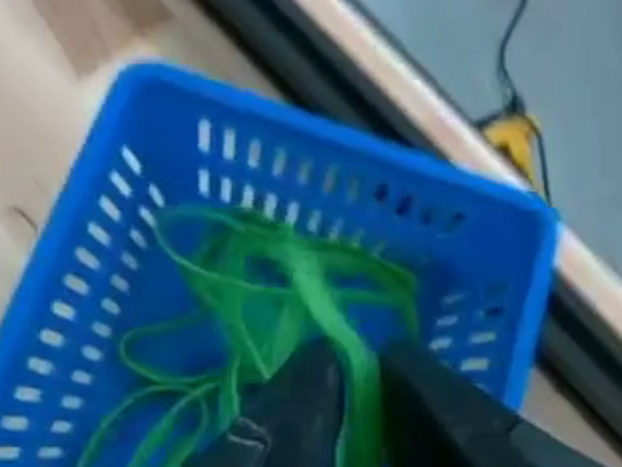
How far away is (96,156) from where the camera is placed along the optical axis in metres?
0.150

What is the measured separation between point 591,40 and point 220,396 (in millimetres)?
1243

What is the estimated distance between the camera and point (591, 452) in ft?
0.651

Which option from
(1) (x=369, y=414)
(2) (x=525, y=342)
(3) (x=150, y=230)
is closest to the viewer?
(1) (x=369, y=414)

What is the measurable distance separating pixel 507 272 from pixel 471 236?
0.014m

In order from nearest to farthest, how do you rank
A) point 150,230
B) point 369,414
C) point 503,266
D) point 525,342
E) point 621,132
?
point 369,414, point 525,342, point 503,266, point 150,230, point 621,132

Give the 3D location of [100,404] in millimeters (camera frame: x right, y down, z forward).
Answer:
(-60, 49, 184)

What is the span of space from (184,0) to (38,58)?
0.053 meters

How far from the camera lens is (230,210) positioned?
7.88 inches

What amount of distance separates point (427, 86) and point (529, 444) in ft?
0.561

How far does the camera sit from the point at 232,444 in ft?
0.223

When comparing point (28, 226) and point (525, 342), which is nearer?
point (525, 342)

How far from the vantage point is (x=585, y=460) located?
6.6 cm

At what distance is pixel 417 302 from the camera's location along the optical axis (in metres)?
0.199

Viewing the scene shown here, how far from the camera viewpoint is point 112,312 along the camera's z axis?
0.183 m

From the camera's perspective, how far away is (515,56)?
1.198 metres

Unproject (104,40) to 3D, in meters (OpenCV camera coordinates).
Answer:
(-0.070, -0.065, 0.221)

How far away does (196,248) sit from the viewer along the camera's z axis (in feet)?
0.656

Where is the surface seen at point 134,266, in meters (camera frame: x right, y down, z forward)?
(-0.051, 0.010, 0.189)

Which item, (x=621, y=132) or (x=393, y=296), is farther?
(x=621, y=132)

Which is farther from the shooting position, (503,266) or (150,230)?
(150,230)

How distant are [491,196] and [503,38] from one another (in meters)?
1.155

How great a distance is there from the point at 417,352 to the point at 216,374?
0.326 ft
